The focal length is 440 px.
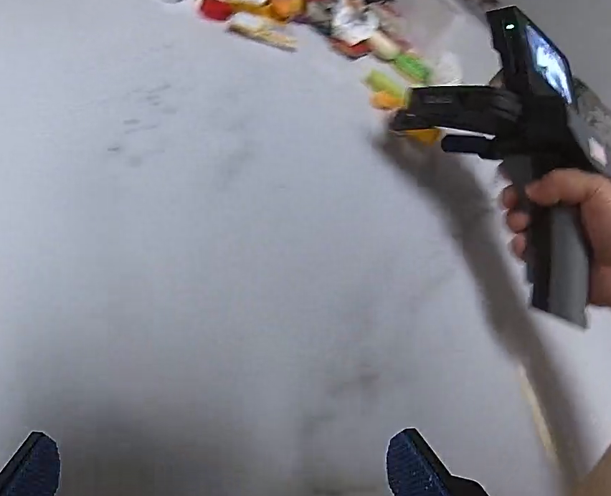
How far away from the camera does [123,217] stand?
207mm

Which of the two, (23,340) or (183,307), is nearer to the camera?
(23,340)

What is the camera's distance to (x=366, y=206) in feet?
0.998

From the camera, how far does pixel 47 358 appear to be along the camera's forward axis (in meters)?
0.150

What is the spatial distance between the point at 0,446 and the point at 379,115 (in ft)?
1.281

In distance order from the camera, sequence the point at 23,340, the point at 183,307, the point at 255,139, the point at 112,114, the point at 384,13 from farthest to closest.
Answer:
the point at 384,13
the point at 255,139
the point at 112,114
the point at 183,307
the point at 23,340

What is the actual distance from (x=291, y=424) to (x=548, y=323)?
0.937 ft

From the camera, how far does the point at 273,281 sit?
0.747 feet

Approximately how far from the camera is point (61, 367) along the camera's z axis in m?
0.151

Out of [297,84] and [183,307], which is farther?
[297,84]

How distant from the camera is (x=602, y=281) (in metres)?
0.237

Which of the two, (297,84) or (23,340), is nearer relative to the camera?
(23,340)

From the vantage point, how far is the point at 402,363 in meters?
0.238

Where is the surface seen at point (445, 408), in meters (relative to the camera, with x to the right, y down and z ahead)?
(0.084, 0.089, 0.236)

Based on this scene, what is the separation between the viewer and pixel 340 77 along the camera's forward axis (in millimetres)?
420

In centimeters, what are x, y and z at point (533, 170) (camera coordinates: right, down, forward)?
(15.5, -5.6, 26.7)

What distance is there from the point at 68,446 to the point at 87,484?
1.6 centimetres

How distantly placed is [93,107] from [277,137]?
12.6cm

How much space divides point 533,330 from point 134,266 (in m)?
0.310

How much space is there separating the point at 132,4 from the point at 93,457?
1.268 ft

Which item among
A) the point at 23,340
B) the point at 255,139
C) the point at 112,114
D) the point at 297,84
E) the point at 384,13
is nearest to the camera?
the point at 23,340

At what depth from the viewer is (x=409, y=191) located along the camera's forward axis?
0.346 meters

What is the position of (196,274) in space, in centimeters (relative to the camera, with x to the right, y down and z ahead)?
(-5.2, 1.2, 20.8)
